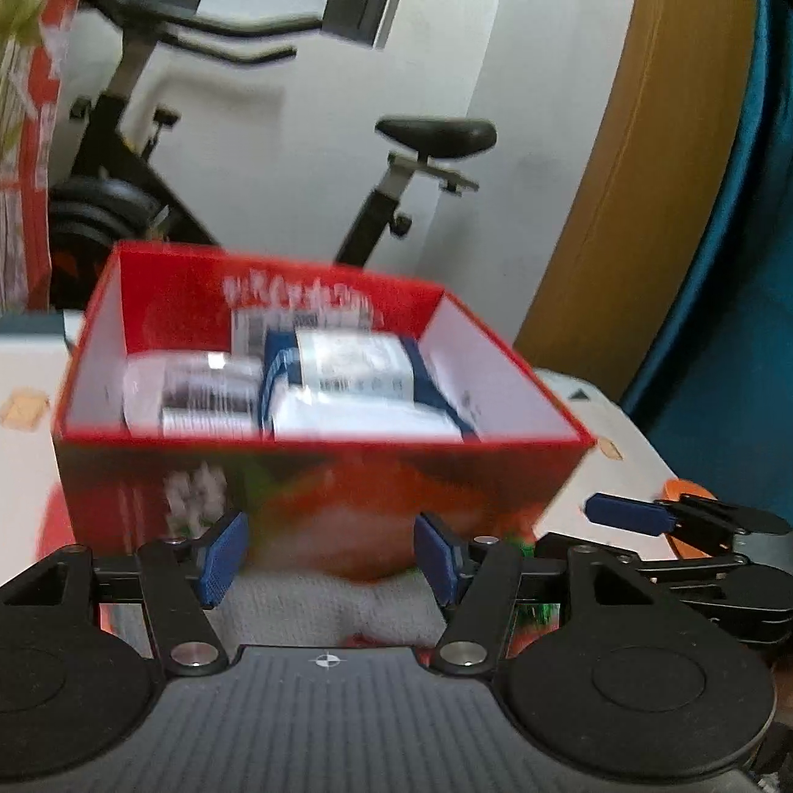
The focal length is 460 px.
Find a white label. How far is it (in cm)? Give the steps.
Pixel: (349, 362)
Opposite edges: (300, 360), (412, 368)
Apparent span = √((412 - 300)² + (368 - 360)²) = 112 px
Actual span ≈ 9.0 cm
Depth = focal length × actual span / apparent span = 460 × 9.0 / 112 = 37.0 cm
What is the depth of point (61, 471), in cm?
16.0
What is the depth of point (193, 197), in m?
1.016
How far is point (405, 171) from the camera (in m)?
0.815
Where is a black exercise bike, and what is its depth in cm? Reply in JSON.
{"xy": [111, 196], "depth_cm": 72.6}
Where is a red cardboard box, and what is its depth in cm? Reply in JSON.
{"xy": [332, 507], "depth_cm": 21.4}
